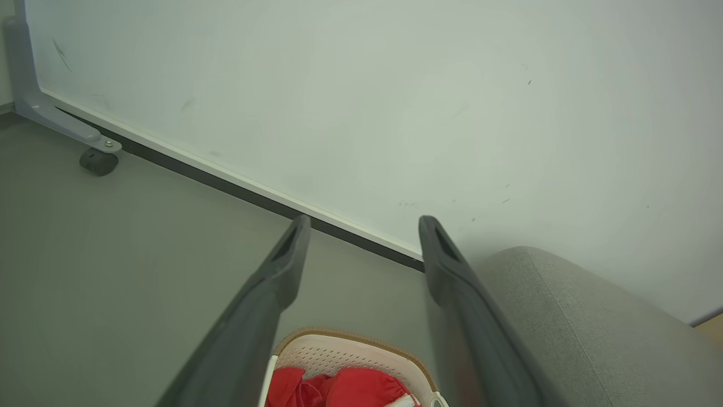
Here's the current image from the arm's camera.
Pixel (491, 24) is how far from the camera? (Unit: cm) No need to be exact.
48 centimetres.
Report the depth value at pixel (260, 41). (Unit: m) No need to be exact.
Roughly 0.50 metres.
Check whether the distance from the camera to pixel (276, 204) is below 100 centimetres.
yes
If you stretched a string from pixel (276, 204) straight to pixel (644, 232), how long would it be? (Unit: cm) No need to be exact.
roughly 107 centimetres
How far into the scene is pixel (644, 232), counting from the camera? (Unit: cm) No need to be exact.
Somewhere near 77 centimetres.
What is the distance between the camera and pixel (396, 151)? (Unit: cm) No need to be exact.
I'd estimate 63 centimetres.
